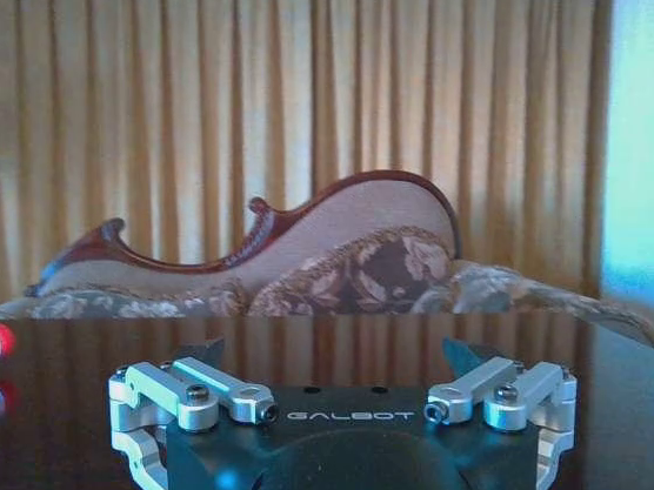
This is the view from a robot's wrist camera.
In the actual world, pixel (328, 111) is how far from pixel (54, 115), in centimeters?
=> About 135.4cm apart.
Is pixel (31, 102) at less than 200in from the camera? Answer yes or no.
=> yes
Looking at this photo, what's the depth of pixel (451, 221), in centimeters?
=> It's about 185.5cm away.
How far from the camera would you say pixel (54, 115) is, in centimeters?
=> It's about 219.6cm away.
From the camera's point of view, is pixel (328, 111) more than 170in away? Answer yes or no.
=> no
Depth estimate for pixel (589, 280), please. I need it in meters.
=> Looks like 2.502m.
